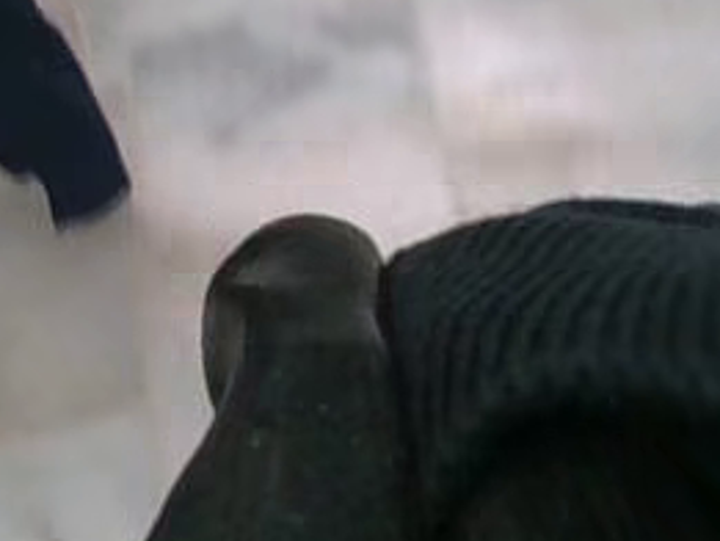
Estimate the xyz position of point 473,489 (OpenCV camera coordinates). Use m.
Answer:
(0.006, 0.012, 0.061)

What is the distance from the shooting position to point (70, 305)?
882mm

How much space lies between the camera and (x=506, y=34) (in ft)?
2.750

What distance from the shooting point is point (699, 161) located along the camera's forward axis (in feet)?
2.540

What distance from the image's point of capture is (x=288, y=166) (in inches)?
33.82

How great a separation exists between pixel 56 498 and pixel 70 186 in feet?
0.836

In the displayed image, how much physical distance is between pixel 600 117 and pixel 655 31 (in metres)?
0.076

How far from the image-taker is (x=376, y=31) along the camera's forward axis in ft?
2.847

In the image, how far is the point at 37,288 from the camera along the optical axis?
2.944 feet

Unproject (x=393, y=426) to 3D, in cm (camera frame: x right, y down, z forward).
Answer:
(0.2, 0.9, 6.3)

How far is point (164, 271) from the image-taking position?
866 mm

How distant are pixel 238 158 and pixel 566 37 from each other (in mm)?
269

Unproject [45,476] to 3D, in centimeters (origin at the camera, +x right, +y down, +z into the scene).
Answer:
(-24.6, 16.0, 85.0)

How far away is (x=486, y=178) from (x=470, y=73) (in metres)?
0.086

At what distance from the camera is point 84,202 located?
2.516 ft

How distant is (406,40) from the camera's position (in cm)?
85.9

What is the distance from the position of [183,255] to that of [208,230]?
0.028m

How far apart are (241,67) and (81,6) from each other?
0.581 feet
